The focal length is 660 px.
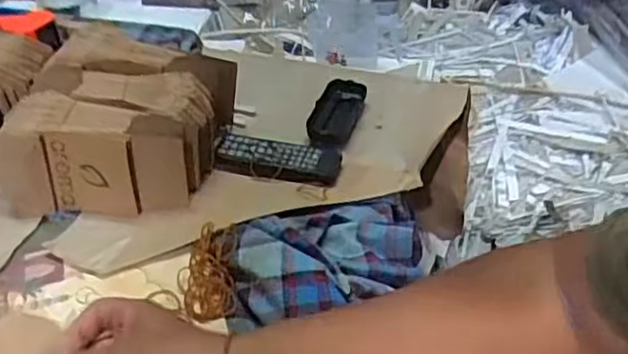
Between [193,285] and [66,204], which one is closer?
[193,285]

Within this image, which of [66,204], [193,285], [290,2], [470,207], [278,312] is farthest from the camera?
[290,2]

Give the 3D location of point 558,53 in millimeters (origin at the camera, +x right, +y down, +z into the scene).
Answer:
(751, -378, 2034)

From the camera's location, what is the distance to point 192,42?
3.157 ft

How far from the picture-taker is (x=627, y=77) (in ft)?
6.700

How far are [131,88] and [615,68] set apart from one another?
1763mm

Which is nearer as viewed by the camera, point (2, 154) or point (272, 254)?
point (272, 254)

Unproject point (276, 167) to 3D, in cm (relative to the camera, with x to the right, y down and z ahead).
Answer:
(-4.3, -1.1, 76.4)

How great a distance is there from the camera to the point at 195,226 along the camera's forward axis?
0.691 metres

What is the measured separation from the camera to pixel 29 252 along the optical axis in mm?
675

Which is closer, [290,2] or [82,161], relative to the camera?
[82,161]

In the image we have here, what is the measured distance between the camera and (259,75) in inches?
34.06

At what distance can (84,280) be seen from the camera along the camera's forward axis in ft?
2.160

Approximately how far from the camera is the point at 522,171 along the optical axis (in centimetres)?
156.0

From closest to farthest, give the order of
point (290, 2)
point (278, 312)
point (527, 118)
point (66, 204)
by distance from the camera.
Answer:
point (278, 312) < point (66, 204) < point (527, 118) < point (290, 2)

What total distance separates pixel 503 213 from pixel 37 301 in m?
1.080

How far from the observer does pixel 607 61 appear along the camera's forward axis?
81.13 inches

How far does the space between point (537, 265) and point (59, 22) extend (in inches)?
29.83

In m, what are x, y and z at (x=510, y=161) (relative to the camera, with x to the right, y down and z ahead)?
(0.478, -0.038, 1.601)

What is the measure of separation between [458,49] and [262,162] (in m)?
1.414

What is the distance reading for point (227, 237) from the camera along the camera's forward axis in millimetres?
648

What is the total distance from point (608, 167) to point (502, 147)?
25.0cm

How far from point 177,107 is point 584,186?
1133 mm
